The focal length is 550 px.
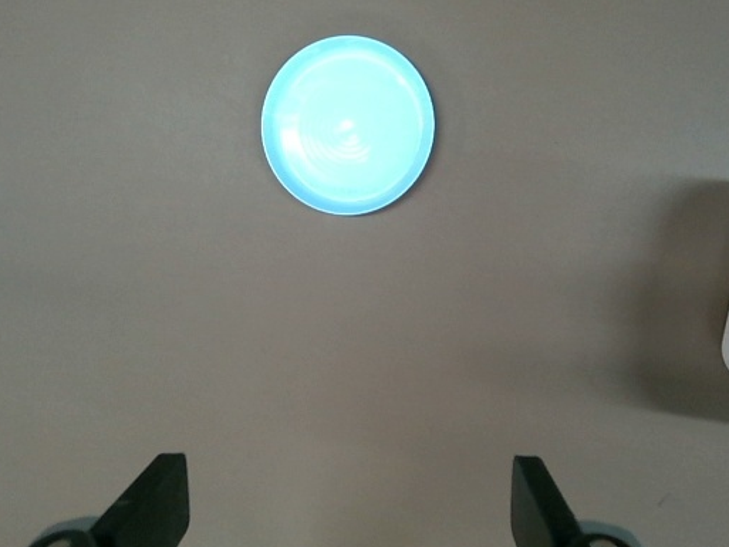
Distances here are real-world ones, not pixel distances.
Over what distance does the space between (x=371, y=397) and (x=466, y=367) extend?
4.52 inches

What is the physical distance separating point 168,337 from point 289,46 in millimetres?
361

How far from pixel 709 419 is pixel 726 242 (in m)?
0.196

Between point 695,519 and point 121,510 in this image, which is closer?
point 121,510

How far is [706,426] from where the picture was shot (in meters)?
0.590

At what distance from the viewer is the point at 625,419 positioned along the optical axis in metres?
0.600

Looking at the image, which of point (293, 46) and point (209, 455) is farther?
point (209, 455)

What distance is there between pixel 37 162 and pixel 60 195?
0.046 metres

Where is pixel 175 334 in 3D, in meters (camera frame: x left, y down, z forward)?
(0.223, 0.072, 0.658)

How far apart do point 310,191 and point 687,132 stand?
1.314 feet

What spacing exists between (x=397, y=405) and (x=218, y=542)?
290mm

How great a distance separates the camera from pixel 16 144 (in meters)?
0.654

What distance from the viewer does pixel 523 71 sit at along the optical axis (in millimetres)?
571

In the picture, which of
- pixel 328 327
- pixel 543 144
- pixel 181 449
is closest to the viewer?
pixel 543 144

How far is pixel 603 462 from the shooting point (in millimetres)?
609

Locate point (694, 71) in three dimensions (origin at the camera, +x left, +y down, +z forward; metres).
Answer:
(-0.337, -0.207, 0.549)

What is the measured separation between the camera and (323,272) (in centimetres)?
62.5

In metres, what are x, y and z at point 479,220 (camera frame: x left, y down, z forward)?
(-0.125, -0.057, 0.596)

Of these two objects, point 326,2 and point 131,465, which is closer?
point 326,2

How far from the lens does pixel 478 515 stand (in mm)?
636

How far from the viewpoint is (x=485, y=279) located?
0.603 m

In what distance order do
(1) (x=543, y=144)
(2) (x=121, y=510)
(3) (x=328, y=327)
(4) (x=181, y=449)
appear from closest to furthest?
(2) (x=121, y=510)
(1) (x=543, y=144)
(3) (x=328, y=327)
(4) (x=181, y=449)

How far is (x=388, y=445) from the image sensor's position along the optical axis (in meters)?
0.640
